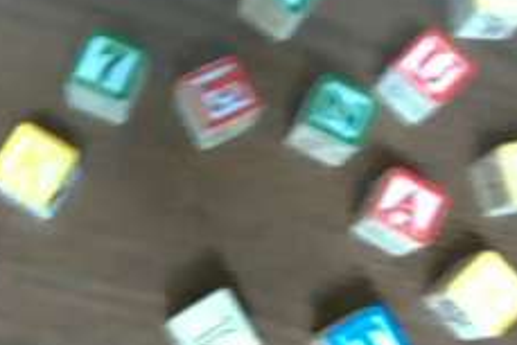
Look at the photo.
1. The yellow-topped cube at <37, 161> width?
[a] 16mm [b] 36mm [c] 7mm [d] 3mm
b
2. Say the depth of the yellow-topped cube at <37, 161>.
[a] 654mm [b] 85mm [c] 332mm [d] 168mm
c
